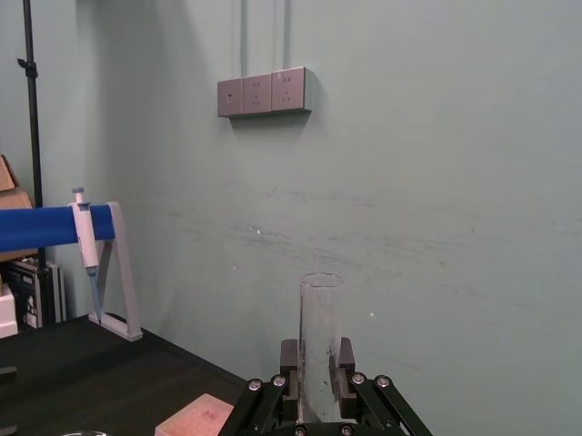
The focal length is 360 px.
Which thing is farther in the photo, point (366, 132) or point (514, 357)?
point (366, 132)

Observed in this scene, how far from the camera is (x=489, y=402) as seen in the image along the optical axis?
65.0 centimetres

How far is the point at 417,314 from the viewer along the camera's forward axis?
711 mm

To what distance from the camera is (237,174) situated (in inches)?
37.37

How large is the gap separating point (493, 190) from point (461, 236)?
9.7 cm

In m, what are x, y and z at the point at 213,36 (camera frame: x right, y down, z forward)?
(-0.218, -0.502, 0.952)

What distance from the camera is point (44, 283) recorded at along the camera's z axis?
1041 millimetres

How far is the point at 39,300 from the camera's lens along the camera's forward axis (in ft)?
4.842

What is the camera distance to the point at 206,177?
1.018 metres

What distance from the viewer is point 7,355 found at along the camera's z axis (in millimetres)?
650

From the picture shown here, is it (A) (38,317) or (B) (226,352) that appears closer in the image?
(B) (226,352)

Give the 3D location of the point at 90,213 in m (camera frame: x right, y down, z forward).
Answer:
(-0.391, -0.021, 0.682)

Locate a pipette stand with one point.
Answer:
(101, 272)

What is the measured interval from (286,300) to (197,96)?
61.7cm

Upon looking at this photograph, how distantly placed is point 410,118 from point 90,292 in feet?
4.794

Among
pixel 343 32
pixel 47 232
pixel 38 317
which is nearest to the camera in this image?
pixel 47 232

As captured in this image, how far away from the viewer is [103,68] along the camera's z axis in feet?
4.185

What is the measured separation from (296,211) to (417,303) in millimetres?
337
